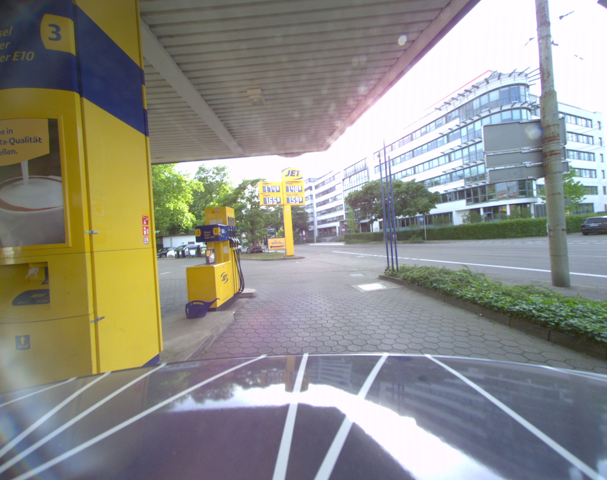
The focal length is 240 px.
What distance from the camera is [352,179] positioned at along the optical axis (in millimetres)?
60982

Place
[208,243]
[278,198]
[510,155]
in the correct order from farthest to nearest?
[278,198], [510,155], [208,243]

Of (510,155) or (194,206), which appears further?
(194,206)

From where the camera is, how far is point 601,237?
1909 centimetres

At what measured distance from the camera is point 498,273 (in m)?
9.21

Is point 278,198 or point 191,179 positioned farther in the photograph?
point 191,179

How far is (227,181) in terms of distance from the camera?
57598 mm

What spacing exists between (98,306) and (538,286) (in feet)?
32.1

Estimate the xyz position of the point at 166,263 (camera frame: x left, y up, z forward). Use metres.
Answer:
(13.11, -2.22, 23.01)

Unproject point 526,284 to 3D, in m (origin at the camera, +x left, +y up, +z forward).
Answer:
(-6.69, -1.34, 7.01)

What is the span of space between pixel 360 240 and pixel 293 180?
75.0ft

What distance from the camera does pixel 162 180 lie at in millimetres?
36887

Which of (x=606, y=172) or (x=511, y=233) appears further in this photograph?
(x=606, y=172)

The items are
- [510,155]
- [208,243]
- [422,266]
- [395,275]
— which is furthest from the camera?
[422,266]

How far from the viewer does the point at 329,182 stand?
73.2 metres

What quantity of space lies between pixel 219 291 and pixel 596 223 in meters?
31.7

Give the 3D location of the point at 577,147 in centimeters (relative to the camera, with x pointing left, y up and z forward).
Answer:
(-4840, 1616, 4059)

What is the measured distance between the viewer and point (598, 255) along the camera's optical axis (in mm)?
11114

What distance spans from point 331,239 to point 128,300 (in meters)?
61.1

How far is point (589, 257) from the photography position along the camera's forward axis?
35.2 feet

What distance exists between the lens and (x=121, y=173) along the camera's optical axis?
242cm

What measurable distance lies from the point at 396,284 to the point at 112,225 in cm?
699

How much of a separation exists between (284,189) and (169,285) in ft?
42.1
